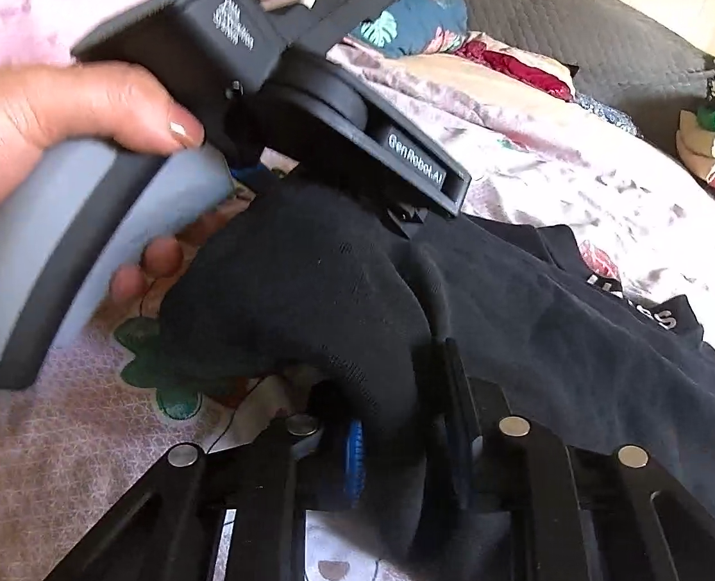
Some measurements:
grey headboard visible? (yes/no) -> Yes
